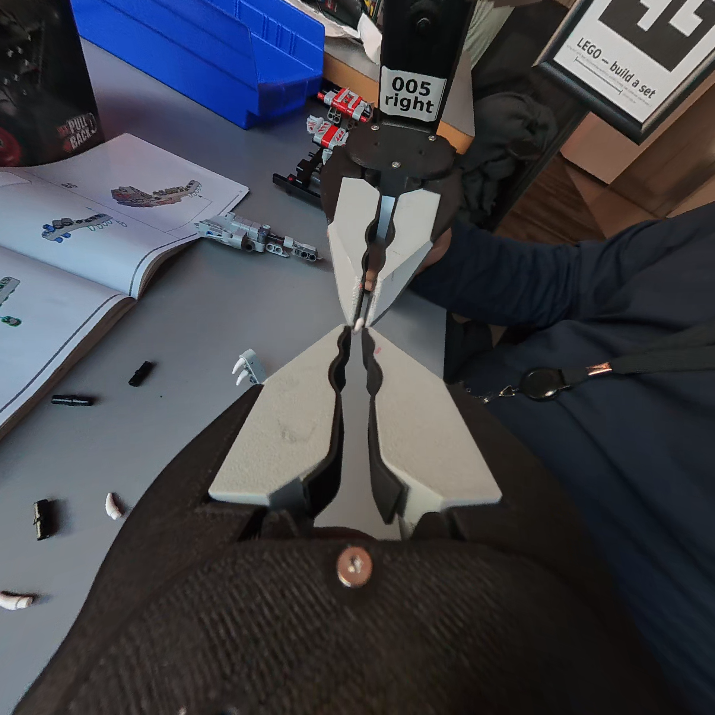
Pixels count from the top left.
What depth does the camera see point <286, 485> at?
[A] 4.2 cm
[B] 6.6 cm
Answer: B
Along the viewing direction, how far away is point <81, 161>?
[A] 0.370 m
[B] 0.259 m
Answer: B
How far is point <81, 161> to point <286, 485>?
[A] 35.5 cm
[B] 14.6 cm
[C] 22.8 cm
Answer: A
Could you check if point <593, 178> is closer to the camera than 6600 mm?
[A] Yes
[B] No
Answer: A
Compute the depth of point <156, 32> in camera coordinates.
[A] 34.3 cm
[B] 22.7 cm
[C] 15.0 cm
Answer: A
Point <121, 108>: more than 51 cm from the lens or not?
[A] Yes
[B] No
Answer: B
